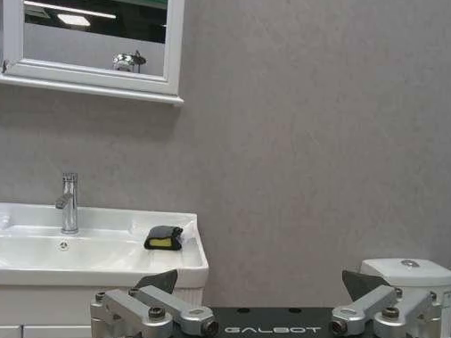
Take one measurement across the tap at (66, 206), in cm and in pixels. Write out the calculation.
Real size ≈ 19.4 cm
Endpoints: (66, 172), (67, 234)
Size in pixels = √((67 − 66)² + (234 − 172)²) = 62 px
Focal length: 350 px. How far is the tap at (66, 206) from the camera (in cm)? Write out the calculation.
Distance from the camera = focal length × real size ÷ size in pixels = 350 × 19.4 ÷ 62 = 109.5 cm
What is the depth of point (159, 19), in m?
1.037
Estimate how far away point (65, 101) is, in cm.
109.4
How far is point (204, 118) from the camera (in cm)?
118.9
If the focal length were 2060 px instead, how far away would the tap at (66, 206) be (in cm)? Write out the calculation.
Distance from the camera = focal length × real size ÷ size in pixels = 2060 × 19.4 ÷ 62 = 644.6 cm
